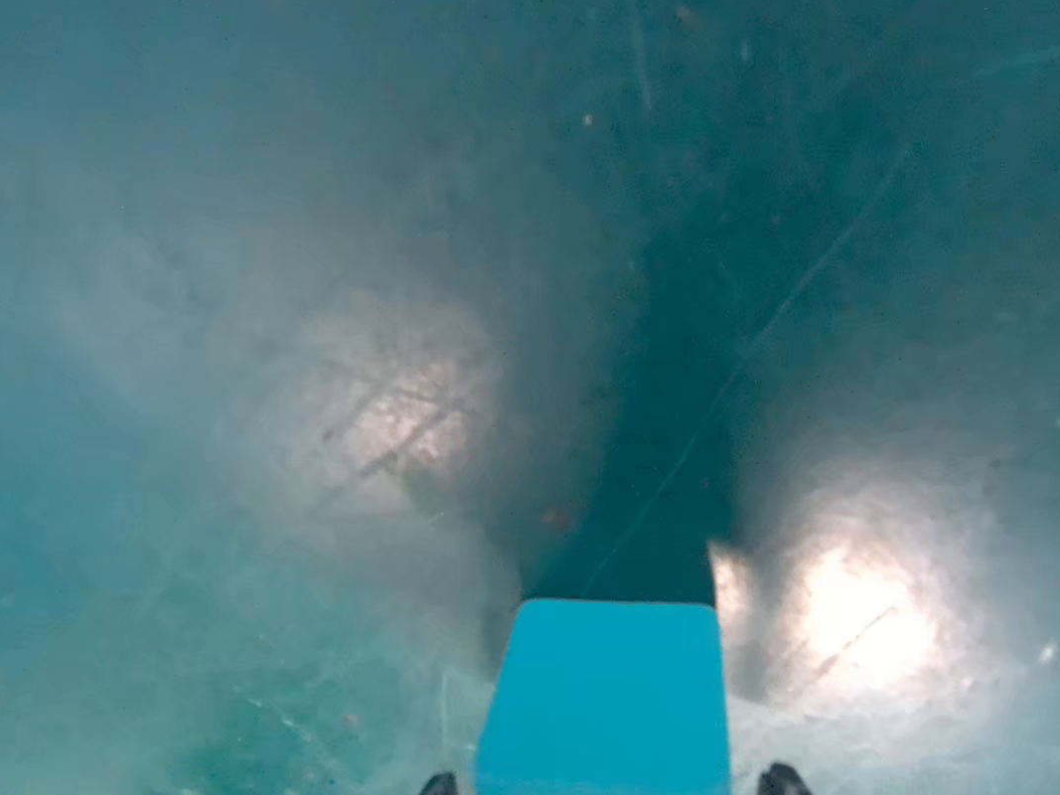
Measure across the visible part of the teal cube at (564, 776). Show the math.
True size ~ 2.9 cm
Opposite edges: (476, 776), (729, 776)
Size in the image = 729 - 476 = 253 px
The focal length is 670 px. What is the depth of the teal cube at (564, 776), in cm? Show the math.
Distance = focal length * true size / size in the image = 670 * 2.9 / 253 = 7.7 cm
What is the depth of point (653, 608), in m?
0.097
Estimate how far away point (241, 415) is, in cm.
9.4
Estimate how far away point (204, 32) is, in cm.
7.4
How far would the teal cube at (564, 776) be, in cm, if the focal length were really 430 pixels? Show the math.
Distance = focal length * true size / size in the image = 430 * 2.9 / 253 = 4.9 cm
